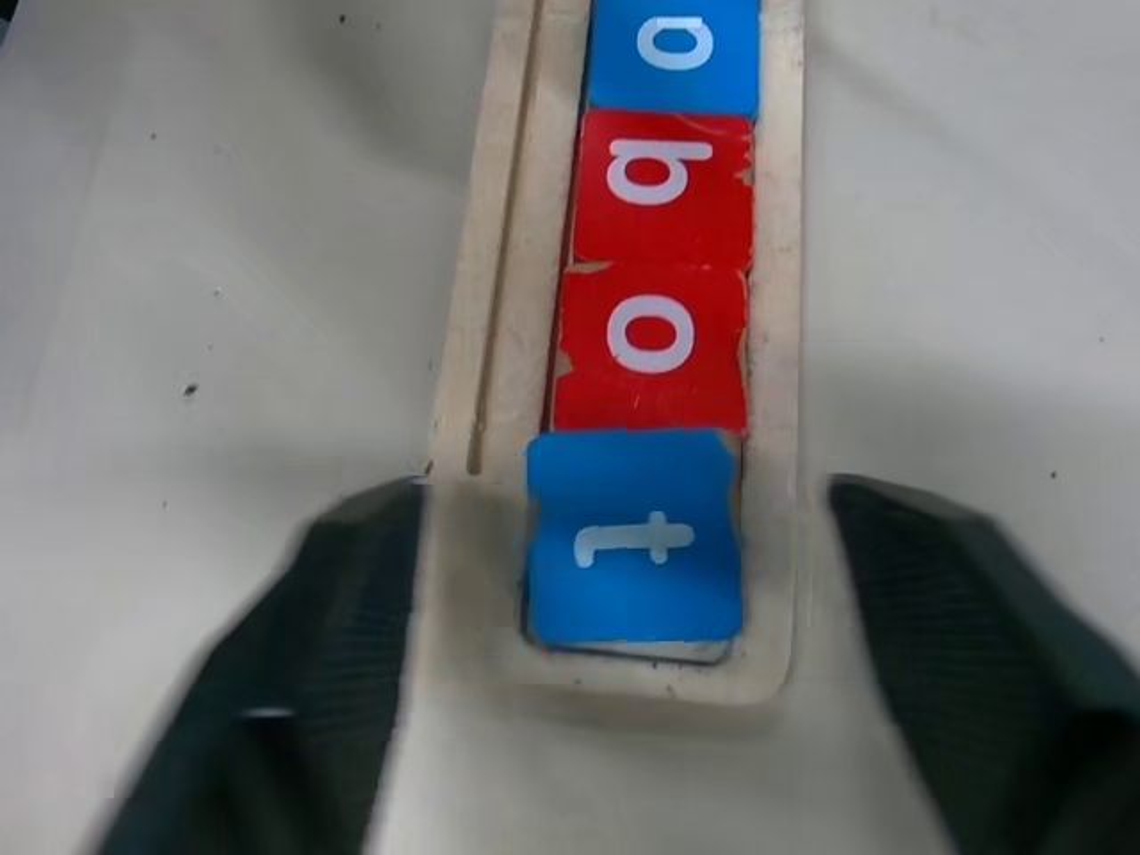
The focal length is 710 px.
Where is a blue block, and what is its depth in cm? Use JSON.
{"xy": [635, 551], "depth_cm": 9.8}
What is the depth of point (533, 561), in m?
0.101
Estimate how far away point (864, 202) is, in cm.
13.2
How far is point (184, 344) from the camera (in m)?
0.128
